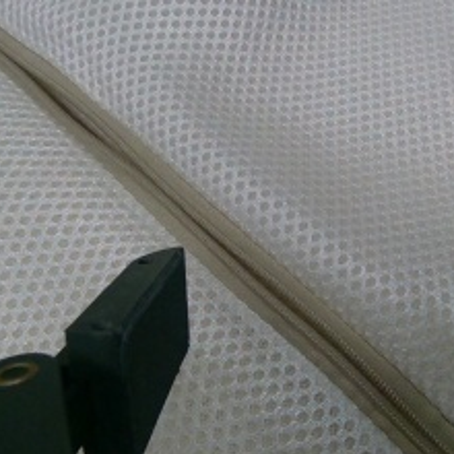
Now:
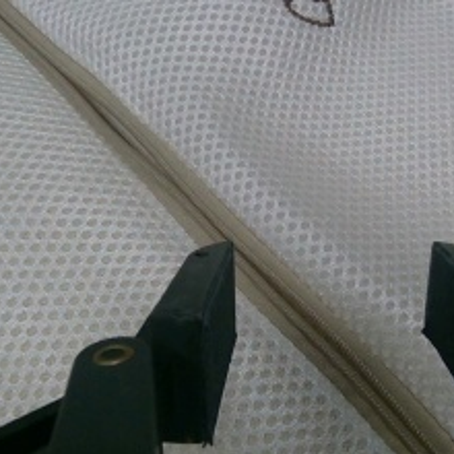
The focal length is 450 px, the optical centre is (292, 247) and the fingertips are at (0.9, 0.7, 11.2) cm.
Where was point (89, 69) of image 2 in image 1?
[44, 56]
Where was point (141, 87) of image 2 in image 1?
[99, 71]
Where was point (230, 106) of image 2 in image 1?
[193, 84]
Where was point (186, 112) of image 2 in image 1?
[147, 94]
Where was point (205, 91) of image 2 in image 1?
[166, 70]
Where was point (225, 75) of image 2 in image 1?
[187, 51]
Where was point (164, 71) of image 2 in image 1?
[121, 52]
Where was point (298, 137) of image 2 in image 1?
[268, 112]
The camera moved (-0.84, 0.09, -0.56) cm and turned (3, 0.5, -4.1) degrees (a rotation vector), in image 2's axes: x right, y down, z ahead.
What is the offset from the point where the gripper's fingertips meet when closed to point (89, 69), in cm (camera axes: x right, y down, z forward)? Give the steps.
In image 1: (44, 56)
Lens distortion: small
With the camera's turn undone = (44, 56) rotated by (-3, -0.5, 4.1) degrees = (58, 65)
Parallax in x = 58 - 89 = -31 px
Pixels from centre = 58 - 292 = -234 px
Depth = (focal length · move right - pixels from centre · move ahead) / parallax = (450 · (-0.84) - (-234) · (-0.56)) / (-31) = (-378 - 131.04) / (-31) = -509.04 / (-31) = 16.4 cm
Right of the camera = (x - centre x) · depth / focal length = (89 - 292) · 16.4 / 450 = -7.4 cm
Down from the camera = (y - centre y) · depth / focal length = (69 - 247) · 16.4 / 450 = -6.5 cm
From the fingertips = (right, down, depth) - fingertips = (-7.4, -6.5, 16.4) - (0.9, 0.7, 11.2) = (-8.3, -7.2, 5.2) cm
Would closing now pinch that exact spot? no
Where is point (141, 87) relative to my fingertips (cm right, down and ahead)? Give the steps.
In image 1: (99, 71)
Lens distortion: small
With the camera's turn undone = (99, 71) rotated by (-3, -0.5, 4.1) degrees = (110, 84)
Parallax in x = 110 - 141 = -31 px
Pixels from centre = 110 - 292 = -182 px
Depth = (focal length · move right - pixels from centre · move ahead) / parallax = (450 · (-0.84) - (-182) · (-0.56)) / (-31) = (-378 - 101.92) / (-31) = -479.92 / (-31) = 15.5 cm
Right of the camera = (x - centre x) · depth / focal length = (141 - 292) · 15.5 / 450 = -5.2 cm
Down from the camera = (y - centre y) · depth / focal length = (87 - 247) · 15.5 / 450 = -5.5 cm
From the fingertips = (right, down, depth) - fingertips = (-5.2, -5.5, 15.5) - (0.9, 0.7, 11.2) = (-6.1, -6.2, 4.3) cm
Would closing now pinch that exact spot? no
